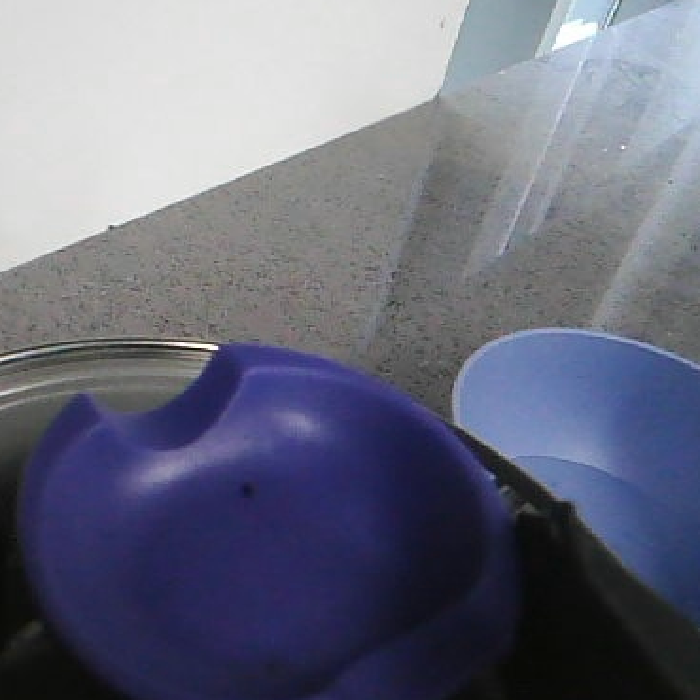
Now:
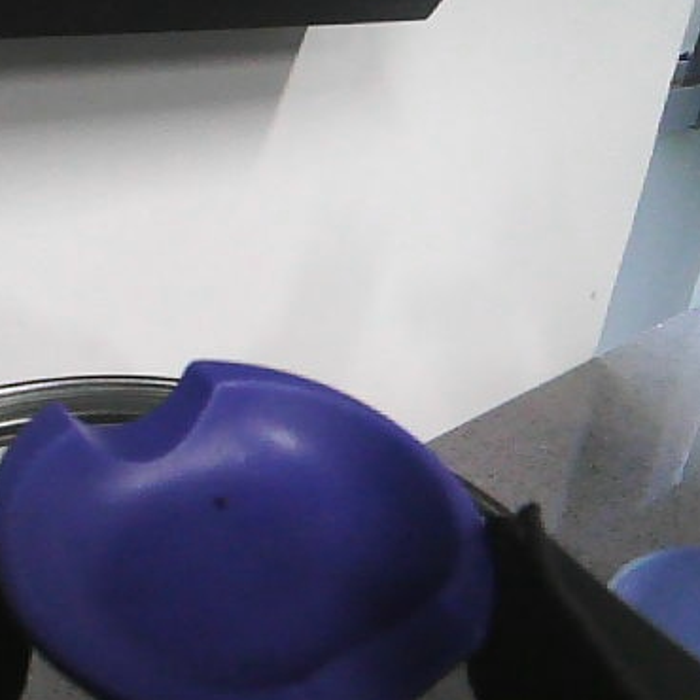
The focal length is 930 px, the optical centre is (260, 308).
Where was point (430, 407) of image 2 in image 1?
[268, 128]
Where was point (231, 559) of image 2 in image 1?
moved
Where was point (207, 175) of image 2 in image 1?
out of view
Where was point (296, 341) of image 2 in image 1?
[116, 14]
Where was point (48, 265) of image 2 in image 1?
out of view
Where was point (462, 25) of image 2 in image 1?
out of view
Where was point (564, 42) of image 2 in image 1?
out of view
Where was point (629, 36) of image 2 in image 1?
out of view
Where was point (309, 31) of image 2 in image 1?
out of view
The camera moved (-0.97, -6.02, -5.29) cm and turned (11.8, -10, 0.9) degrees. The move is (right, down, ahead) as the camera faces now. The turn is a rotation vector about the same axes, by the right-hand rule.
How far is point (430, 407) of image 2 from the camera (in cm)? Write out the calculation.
Match in image 1: (268, 128)
Lens distortion: small
Corrected for the turn = (268, 128) rotated by (-11.8, 10, -0.9) degrees = (430, 319)
Disparity in y = 319 - 407 = -88 px
Pixels from centre = 319 - 308 = 11 px
Depth = (focal length * move down - pixels from centre * move ahead) / disparity = (930 * (-6.02) - 11 * (-5.29)) / (-88) = (-5598.6 - (-58.19)) / (-88) = -5540.41 / (-88) = 63.0 cm
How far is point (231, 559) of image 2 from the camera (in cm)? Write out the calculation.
Match in image 1: it moved, so can't triangulate
Depth by eye: about 12.1 cm
